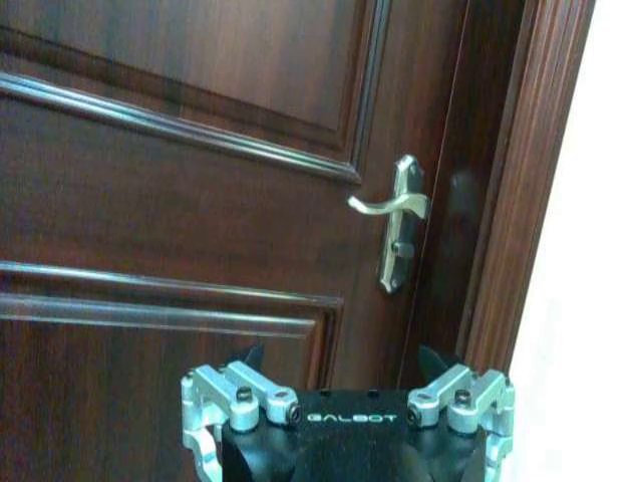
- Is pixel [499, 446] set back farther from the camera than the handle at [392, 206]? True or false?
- False
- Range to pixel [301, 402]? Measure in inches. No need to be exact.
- Roughly 6 in from the viewpoint.
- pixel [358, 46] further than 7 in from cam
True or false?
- True
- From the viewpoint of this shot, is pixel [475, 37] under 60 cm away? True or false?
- True
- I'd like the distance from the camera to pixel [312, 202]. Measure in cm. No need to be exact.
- Looks like 43 cm.
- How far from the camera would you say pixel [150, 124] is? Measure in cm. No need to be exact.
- About 35 cm from the camera.
